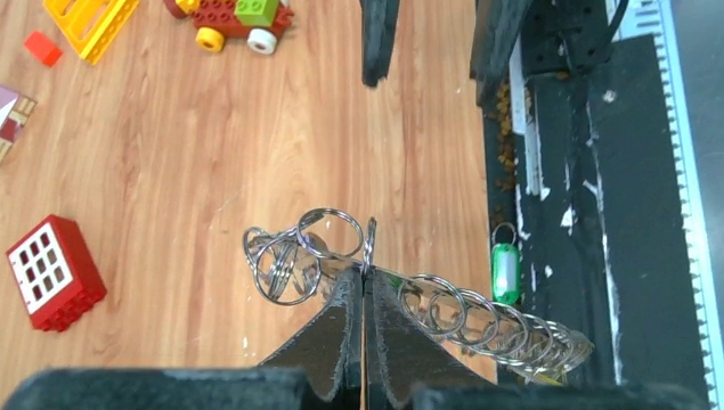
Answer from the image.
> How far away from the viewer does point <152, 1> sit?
roughly 58.5 centimeters
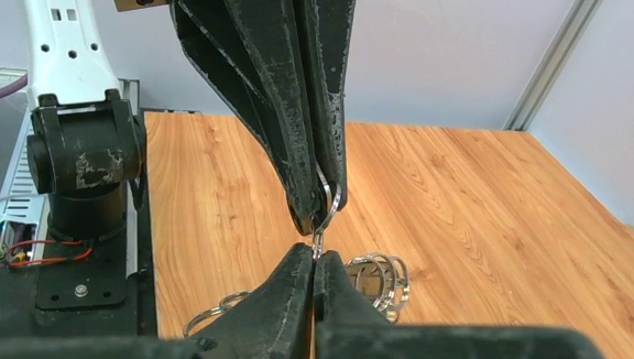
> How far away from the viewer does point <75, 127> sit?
roughly 37.1 centimeters
